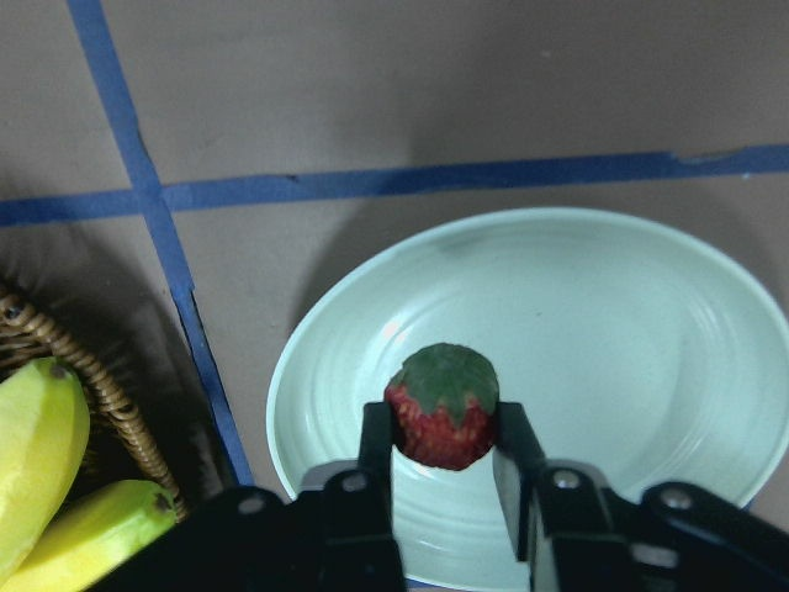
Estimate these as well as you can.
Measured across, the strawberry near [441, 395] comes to 28 mm.
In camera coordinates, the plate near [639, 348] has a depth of 218 mm.
